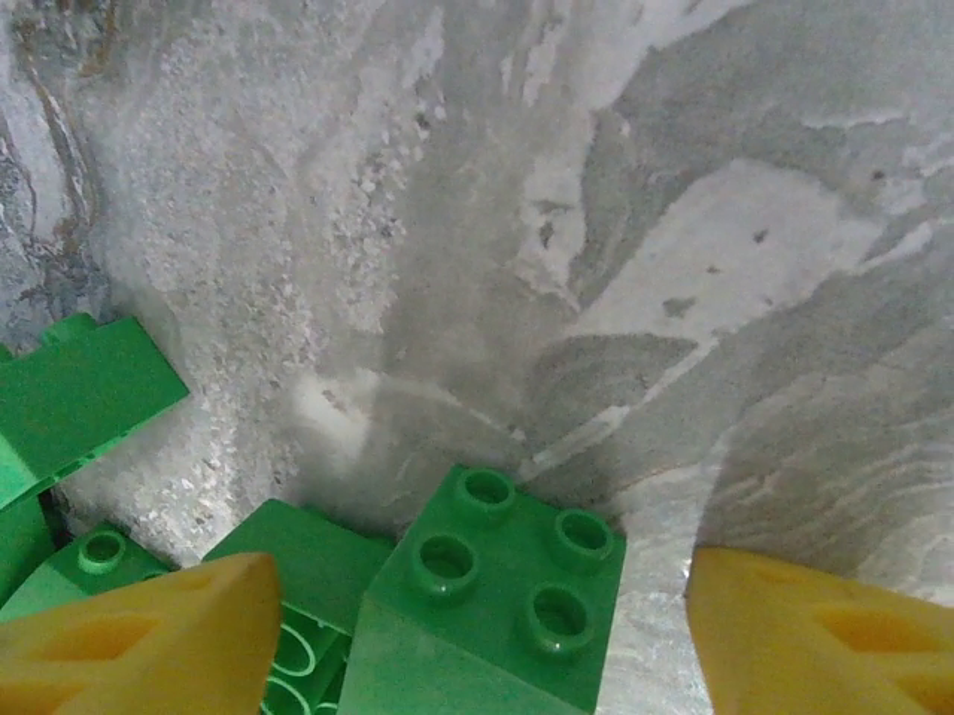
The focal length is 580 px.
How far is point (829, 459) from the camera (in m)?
0.079
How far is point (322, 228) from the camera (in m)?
0.091
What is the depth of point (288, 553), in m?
0.103
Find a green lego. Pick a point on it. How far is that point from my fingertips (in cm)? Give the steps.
Where the fingertips would meet: at (485, 578), depth ≈ 9.3 cm
Green lego: at (500, 581), depth ≈ 8.0 cm
Ahead = object depth - fingertip depth = 8.0 - 9.3 = -1.3 cm
Right of the fingertips ≈ 0.2 cm
Down from the fingertips ≈ -0.4 cm
Distance = sqrt(ahead^2 + right^2 + down^2) = sqrt((-1.3)^2 + 0.2^2 + (-0.4)^2) = 1.4 cm
